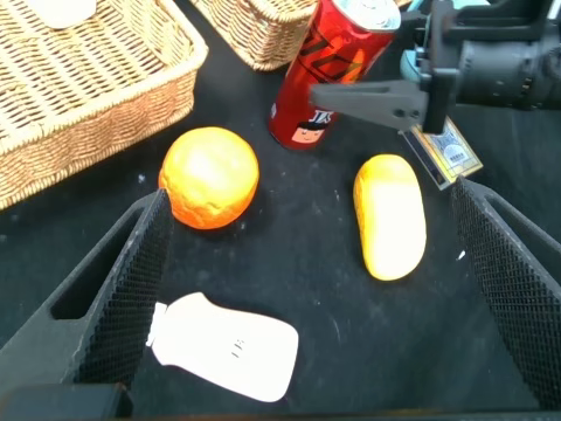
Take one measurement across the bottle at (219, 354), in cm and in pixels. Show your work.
Real size ≈ 4.8 cm
Edges: (210, 381), (235, 309)
Size in the image = sqrt((235 - 210)^2 + (381 - 309)^2) = 76 px
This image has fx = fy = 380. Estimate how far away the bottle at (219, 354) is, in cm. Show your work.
Distance from the camera = focal length * real size / size in the image = 380 * 4.8 / 76 = 24.0 cm
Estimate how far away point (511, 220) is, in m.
0.101
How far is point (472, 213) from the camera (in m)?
0.112
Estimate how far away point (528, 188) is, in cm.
46.6
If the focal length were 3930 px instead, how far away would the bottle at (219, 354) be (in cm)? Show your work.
Distance from the camera = focal length * real size / size in the image = 3930 * 4.8 / 76 = 248.2 cm
